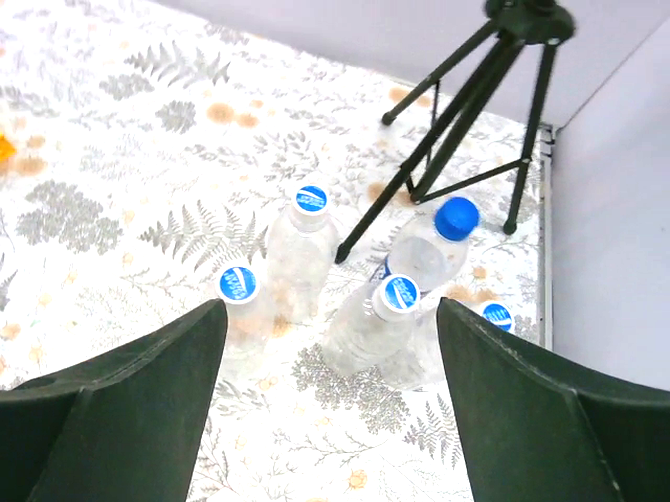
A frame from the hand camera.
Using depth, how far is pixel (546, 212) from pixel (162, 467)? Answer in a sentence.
The distance separating pixel (546, 212) and pixel (162, 467) is roughly 0.674 m.
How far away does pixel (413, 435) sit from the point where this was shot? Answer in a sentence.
The distance from the camera to pixel (413, 435) is 0.459 m.
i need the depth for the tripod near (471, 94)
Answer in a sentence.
The picture puts the tripod near (471, 94) at a depth of 0.364 m.
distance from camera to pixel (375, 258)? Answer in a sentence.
The z-distance from the camera to pixel (375, 258) is 0.544 m.
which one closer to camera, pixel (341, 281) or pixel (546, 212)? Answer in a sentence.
Comparing pixel (341, 281) with pixel (546, 212), the nearer to the camera is pixel (341, 281).
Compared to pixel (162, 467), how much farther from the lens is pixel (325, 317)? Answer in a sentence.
The difference in camera distance, pixel (325, 317) minus pixel (162, 467), is 0.403 m.
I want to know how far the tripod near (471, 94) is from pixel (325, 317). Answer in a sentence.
distance from the tripod near (471, 94) to pixel (325, 317) is roughly 0.289 m
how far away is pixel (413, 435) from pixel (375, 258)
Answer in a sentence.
The segment joining pixel (375, 258) and pixel (413, 435) has a length of 0.219 m.
